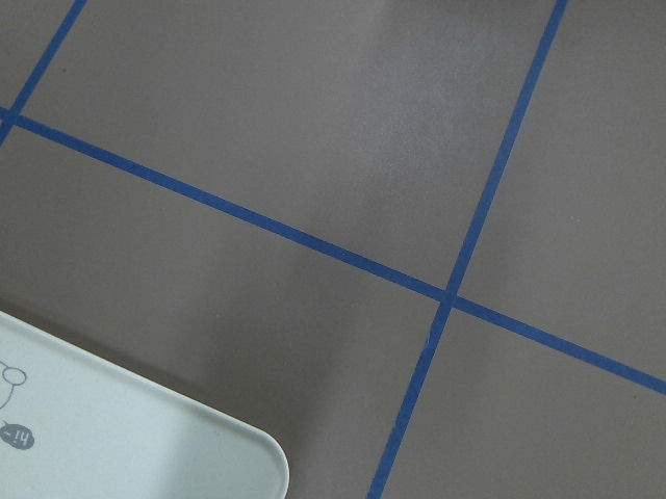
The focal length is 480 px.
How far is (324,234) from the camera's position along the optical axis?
0.400 metres

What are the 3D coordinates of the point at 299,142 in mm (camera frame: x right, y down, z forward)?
(-29, -90, 413)

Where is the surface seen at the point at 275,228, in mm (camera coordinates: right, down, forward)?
(-48, -16, 400)

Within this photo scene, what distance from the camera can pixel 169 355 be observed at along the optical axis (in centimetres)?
38.0

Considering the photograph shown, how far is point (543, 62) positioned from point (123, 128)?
37.5 centimetres

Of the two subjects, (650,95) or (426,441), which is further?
(650,95)

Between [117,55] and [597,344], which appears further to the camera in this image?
[117,55]

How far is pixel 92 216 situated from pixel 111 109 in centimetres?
9.6

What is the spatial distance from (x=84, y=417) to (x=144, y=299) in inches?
3.86

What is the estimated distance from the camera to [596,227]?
404 mm

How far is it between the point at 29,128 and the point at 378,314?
337mm

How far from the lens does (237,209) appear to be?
0.402 m

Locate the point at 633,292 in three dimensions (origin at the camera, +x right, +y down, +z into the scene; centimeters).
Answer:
(24.7, 3.7, 39.5)

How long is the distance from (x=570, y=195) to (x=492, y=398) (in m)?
0.183

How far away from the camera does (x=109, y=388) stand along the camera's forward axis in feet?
1.219

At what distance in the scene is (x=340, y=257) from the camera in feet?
1.301

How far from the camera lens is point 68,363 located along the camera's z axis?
37.4cm

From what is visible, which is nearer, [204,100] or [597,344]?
[597,344]

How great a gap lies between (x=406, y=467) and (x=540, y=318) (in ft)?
0.523

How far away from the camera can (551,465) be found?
0.370 metres

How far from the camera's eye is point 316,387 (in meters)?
0.378
